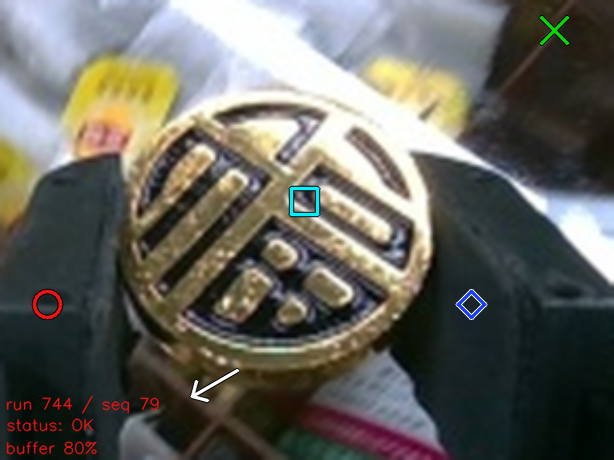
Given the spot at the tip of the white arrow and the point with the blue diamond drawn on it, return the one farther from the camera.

The spot at the tip of the white arrow.

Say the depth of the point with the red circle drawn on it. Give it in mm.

~72mm.

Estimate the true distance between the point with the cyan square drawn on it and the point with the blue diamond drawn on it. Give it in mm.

~19mm.

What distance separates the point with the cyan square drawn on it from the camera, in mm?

~93mm.

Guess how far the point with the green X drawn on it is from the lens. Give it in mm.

~211mm.

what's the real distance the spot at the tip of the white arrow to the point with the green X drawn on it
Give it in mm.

~119mm.

